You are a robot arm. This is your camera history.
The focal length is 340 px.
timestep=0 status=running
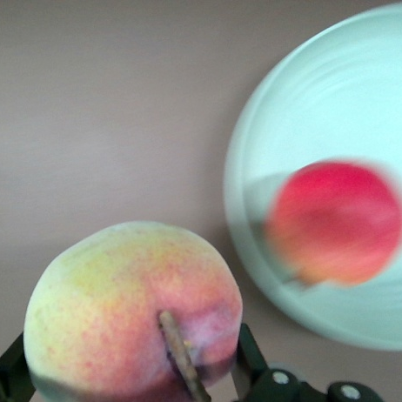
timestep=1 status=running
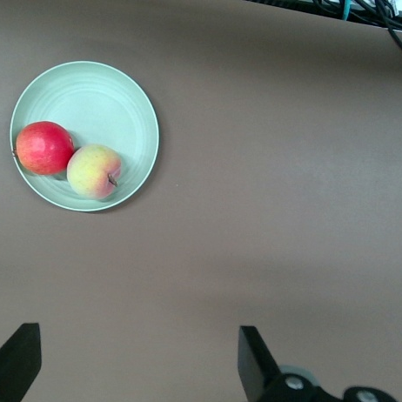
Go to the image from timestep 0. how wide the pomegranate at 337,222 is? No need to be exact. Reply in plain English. To grasp the pomegranate at 337,222, the gripper must open about 7 cm.
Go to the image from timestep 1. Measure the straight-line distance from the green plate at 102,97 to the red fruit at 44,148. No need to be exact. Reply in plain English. Going straight from the green plate at 102,97 to the red fruit at 44,148 covers 13 cm.
